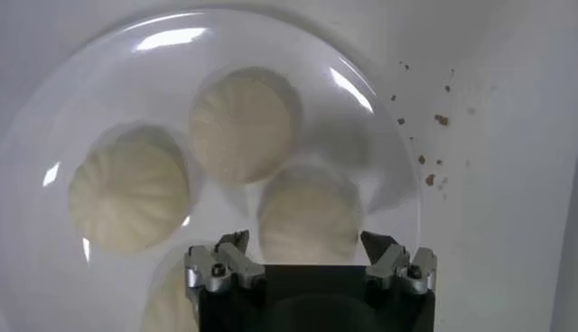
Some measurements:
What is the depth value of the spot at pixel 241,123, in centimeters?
21.6 centimeters from the camera.

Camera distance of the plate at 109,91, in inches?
8.7 inches, roughly.

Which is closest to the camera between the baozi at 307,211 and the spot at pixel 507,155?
That would be the baozi at 307,211.

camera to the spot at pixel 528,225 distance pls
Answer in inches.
Depth: 11.5 inches.

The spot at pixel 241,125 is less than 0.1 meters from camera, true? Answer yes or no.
no

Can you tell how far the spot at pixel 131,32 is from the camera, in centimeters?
That's 21.4 centimeters.

